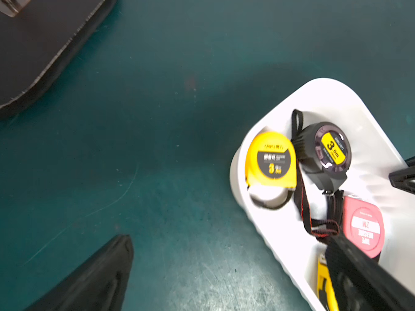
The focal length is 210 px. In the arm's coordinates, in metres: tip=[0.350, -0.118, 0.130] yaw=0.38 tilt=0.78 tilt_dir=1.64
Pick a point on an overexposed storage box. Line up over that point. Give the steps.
Overexposed storage box: pixel (334, 84)
Where the gripper would land: (195, 218)
Error right in the image ~ 0.119 m
Error up in the image ~ 0.118 m
Image right, in the arm's axes = (cos(yaw), sin(yaw)) = (cos(0.38), sin(0.38)) = (0.929, 0.371)
Image up, in the arm's axes = (-sin(yaw), cos(yaw)) = (-0.371, 0.929)
Move = error right * image right + error up * image up = 0.119 * (0.929, 0.371) + 0.118 * (-0.371, 0.929) = (0.067, 0.154) m
Target = tip + move = (0.350, -0.118) + (0.067, 0.154) = (0.417, 0.036) m
Distance to move = sqrt(0.067**2 + 0.154**2) = 0.168 m
Lined up to begin with (within 0.02 m)? 0.168 >= 0.02, so no
